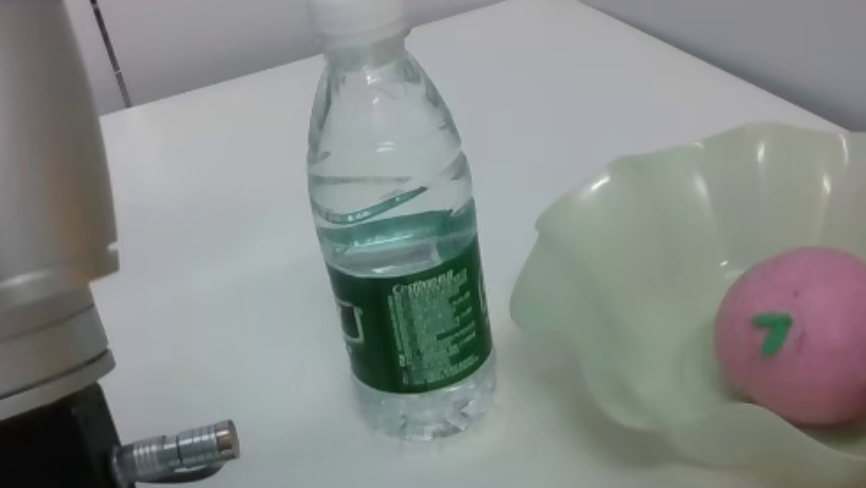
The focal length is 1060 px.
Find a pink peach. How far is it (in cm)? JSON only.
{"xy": [814, 333], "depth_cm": 37.1}
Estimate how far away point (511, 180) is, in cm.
60.6
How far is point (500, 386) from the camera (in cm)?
45.2
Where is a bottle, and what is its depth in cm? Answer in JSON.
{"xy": [400, 221], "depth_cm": 37.2}
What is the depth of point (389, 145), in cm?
36.4
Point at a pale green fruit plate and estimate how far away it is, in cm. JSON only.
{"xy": [611, 221], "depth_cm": 46.3}
